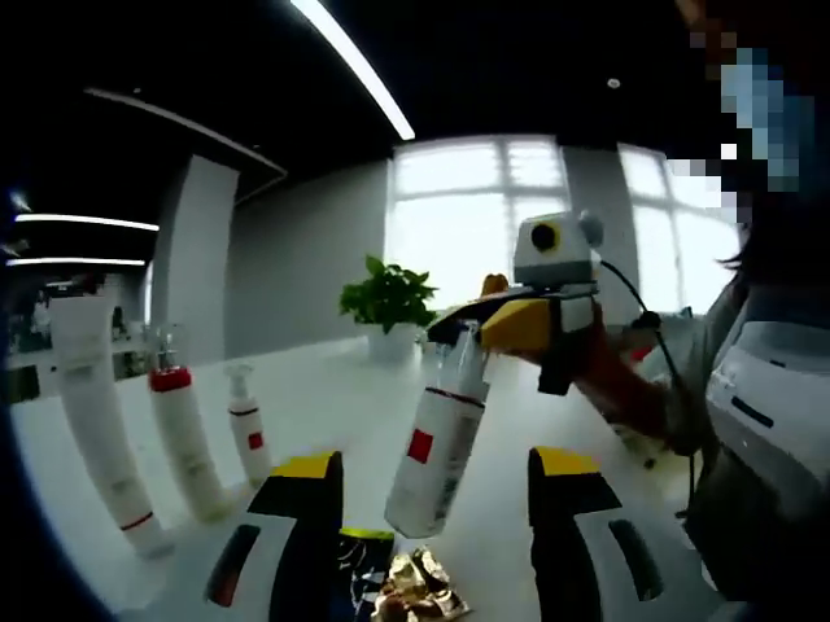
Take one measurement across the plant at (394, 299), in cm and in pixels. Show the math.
Actual size ≈ 35.1 cm
Opposite edges: (346, 285), (432, 311)
Size in pixels = √((432 − 346)² + (311 − 285)²) = 90 px
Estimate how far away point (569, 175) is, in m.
2.085
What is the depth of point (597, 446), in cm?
28.2
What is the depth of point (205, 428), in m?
0.307
